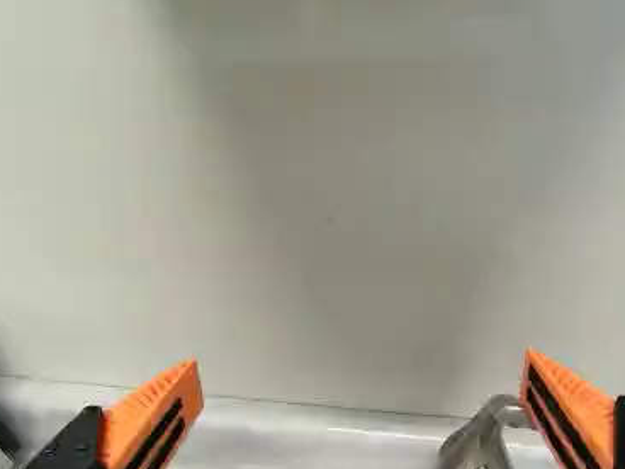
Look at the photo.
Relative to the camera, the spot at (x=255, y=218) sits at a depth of 31cm.
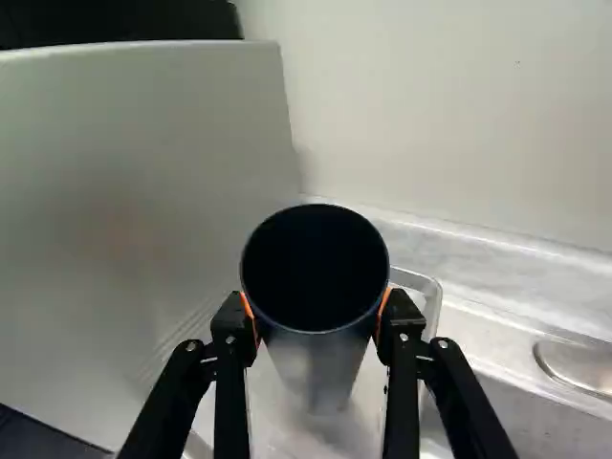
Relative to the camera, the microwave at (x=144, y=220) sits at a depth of 18cm.
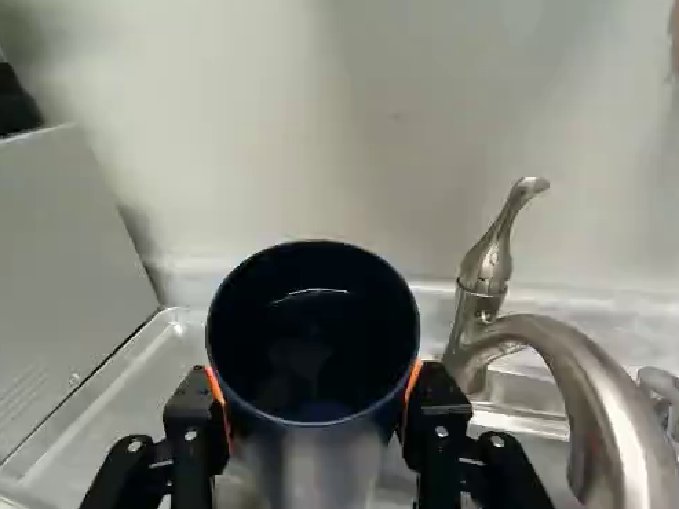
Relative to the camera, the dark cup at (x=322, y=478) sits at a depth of 10cm.
